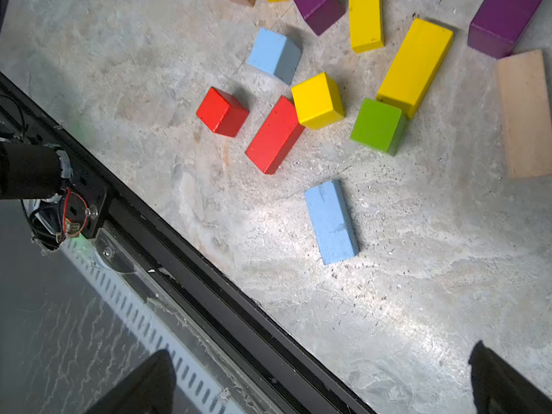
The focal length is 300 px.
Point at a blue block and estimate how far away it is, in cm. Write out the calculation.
Pixel: (324, 196)
Endpoints: (313, 227), (349, 216)
Apparent span = √((349 - 313)² + (227 - 216)²) = 38 px
Actual span ≈ 3.1 cm
Distance = focal length · actual span / apparent span = 300 · 3.1 / 38 = 24.5 cm
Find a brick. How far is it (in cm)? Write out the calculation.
Pixel: (508, 7)
Endpoints: (480, 6), (523, 31)
Apparent span = √((523 - 480)² + (31 - 6)²) = 50 px
Actual span ≈ 3.0 cm
Distance = focal length · actual span / apparent span = 300 · 3.0 / 50 = 18.0 cm
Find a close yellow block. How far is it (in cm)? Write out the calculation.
Pixel: (422, 51)
Endpoints: (395, 56), (434, 76)
Apparent span = √((434 - 395)² + (76 - 56)²) = 44 px
Actual span ≈ 3.1 cm
Distance = focal length · actual span / apparent span = 300 · 3.1 / 44 = 21.1 cm
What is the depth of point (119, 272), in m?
0.35
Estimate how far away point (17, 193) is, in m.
0.34
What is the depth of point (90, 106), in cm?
37.5
